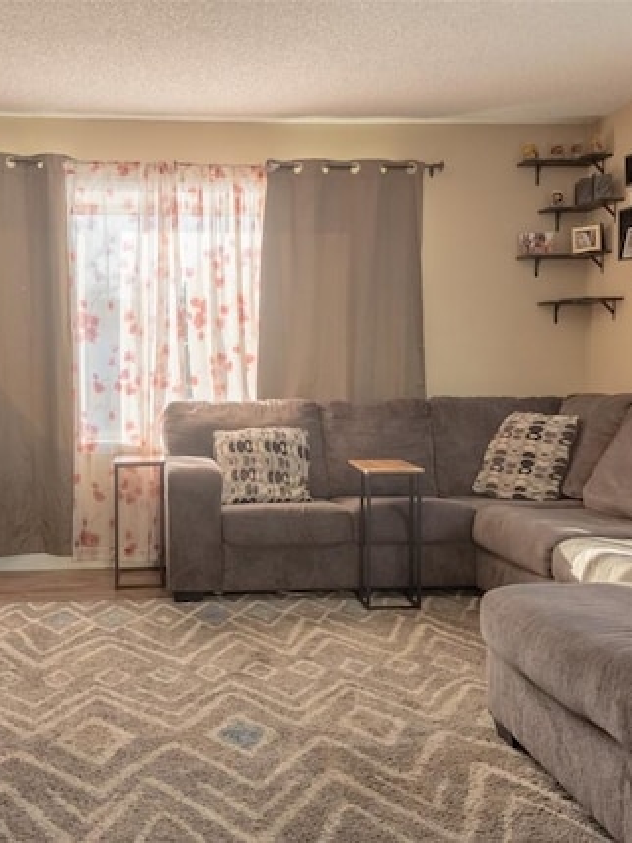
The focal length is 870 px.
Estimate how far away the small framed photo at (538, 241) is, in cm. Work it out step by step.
Edge pixels: (517, 243), (554, 242)
Physical span ≈ 21.1 cm
Span in pixels = √((554 − 517)² + (243 − 242)²) = 37 px
Distance from the camera = focal length × physical span / span in pixels = 870 × 21.1 / 37 = 496.1 cm
